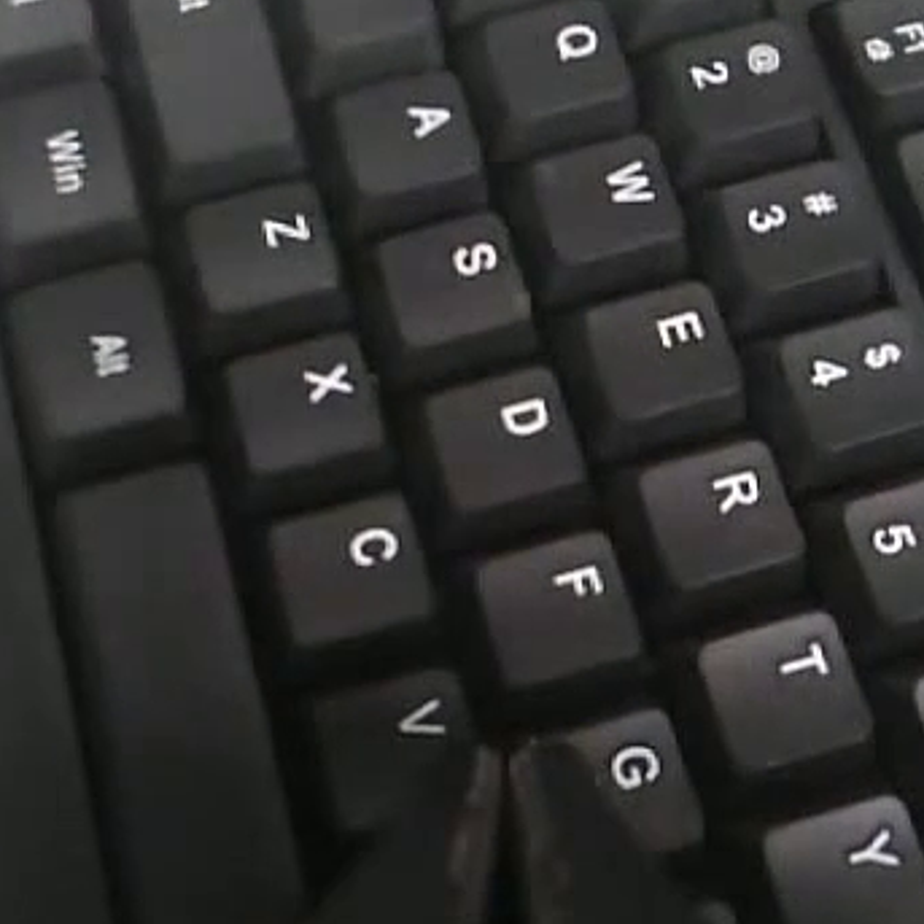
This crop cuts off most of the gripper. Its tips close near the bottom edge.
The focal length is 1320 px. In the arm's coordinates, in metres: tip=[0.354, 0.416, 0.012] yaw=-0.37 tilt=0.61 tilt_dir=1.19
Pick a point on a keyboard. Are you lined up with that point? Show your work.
Keyboard: at (408, 362)
Spot straight below the gripper: (502, 910)
Error right in the image: about -0.010 m
Error up in the image: about 0.055 m
Image right, in the arm's axes = (cos(yaw), sin(yaw)) = (cos(-0.37), sin(-0.37)) = (0.932, -0.362)
Image up, in the arm's axes = (-sin(yaw), cos(yaw)) = (0.362, 0.932)
Move = error right * image right + error up * image up = -0.010 * (0.932, -0.362) + 0.055 * (0.362, 0.932) = (0.011, 0.055) m
Goal = tip + move = (0.354, 0.416) + (0.011, 0.055) = (0.365, 0.471) m
Distance to move = sqrt(0.011^2 + 0.055^2) = 0.056 m
Lined up (within 0.02 m)? 0.056 >= 0.02, so no
